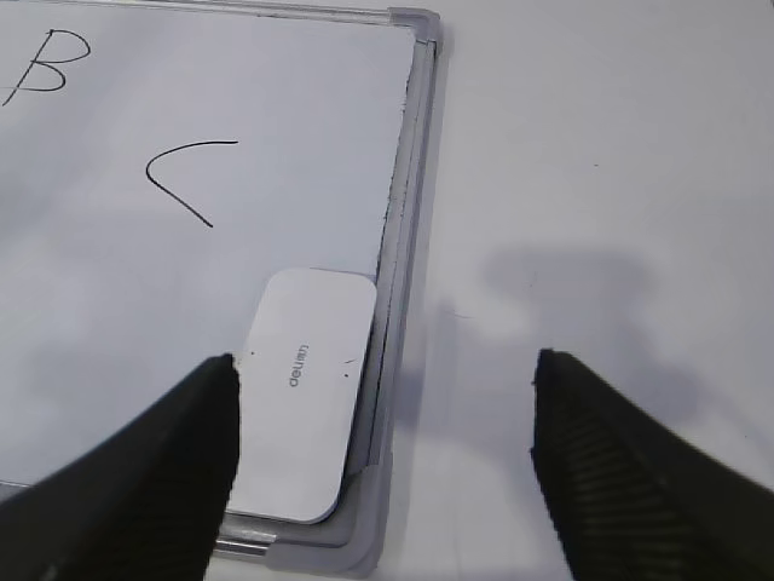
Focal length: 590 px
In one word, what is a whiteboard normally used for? Writing
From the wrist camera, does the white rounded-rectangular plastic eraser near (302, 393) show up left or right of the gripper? Hmm, left.
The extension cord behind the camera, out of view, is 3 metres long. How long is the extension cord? The extension cord is 3 metres long.
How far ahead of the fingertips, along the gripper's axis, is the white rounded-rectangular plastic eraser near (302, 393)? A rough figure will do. Roughly 6 inches ahead of the tips.
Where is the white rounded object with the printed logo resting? It is lying on the whiteboard, next to the board's grey frame.
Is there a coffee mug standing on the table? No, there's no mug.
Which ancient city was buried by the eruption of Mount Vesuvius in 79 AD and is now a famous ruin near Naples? Pompeii
